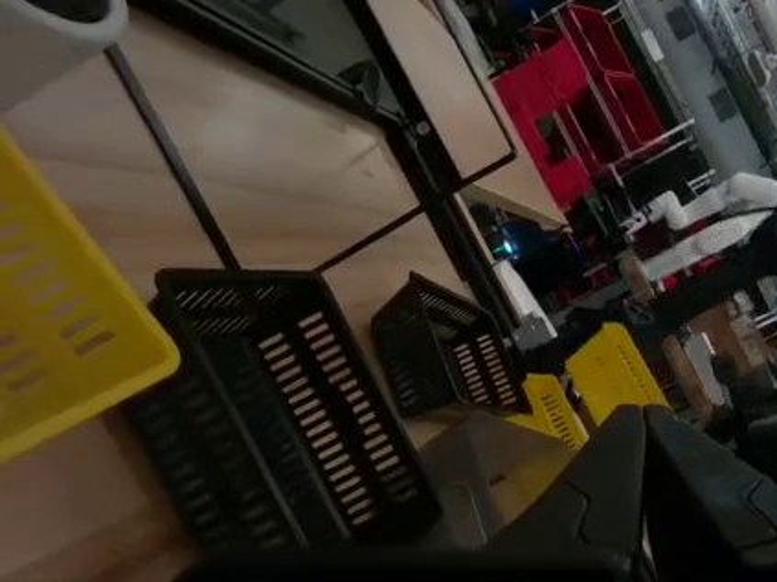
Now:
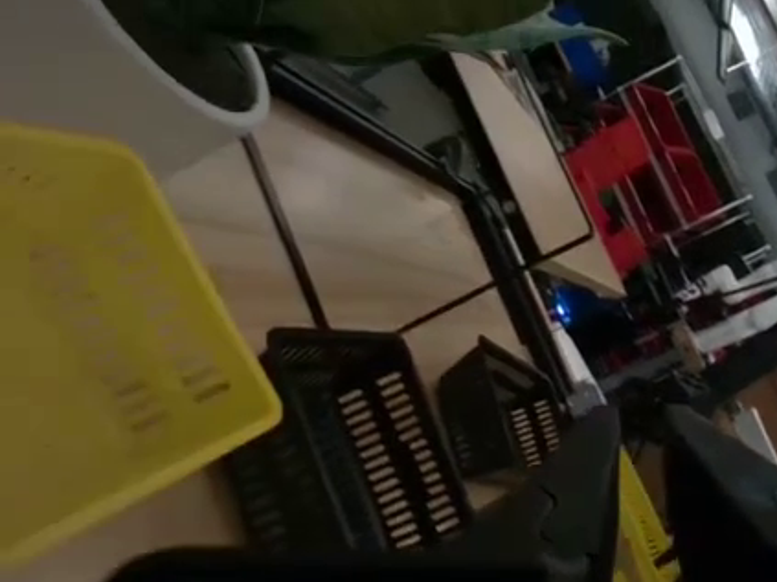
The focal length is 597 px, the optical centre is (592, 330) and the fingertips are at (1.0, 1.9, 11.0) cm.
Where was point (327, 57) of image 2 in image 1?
out of view
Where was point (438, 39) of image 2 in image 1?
out of view
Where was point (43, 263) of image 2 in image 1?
out of view
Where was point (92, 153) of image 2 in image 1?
out of view
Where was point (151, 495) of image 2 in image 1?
[32, 450]
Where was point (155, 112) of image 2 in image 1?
out of view
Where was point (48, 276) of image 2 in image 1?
out of view
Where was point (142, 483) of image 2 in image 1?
[15, 438]
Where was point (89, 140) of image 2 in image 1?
out of view
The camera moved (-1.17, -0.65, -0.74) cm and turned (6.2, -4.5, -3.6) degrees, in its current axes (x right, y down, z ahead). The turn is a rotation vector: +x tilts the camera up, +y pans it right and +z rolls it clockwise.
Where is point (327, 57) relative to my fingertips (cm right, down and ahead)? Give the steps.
Same point in image 1: out of view, so can't triangulate
Depth by eye ≈ 24.2 cm
Right of the camera ≈ -10.9 cm
Down from the camera ≈ -11.2 cm
Offset = (right, down, depth) - fingertips = (-10.9, -11.2, 24.2) - (1.0, 1.9, 11.0) = (-11.9, -13.1, 13.2) cm
Between the fingers? no
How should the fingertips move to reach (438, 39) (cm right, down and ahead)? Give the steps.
Same point in image 1: out of view, so can't triangulate
Depth by eye ≈ 22.9 cm
Right of the camera ≈ -6.0 cm
Down from the camera ≈ -11.3 cm
Offset = (right, down, depth) - fingertips = (-6.0, -11.3, 22.9) - (1.0, 1.9, 11.0) = (-7.0, -13.2, 11.9) cm
Between the fingers? no
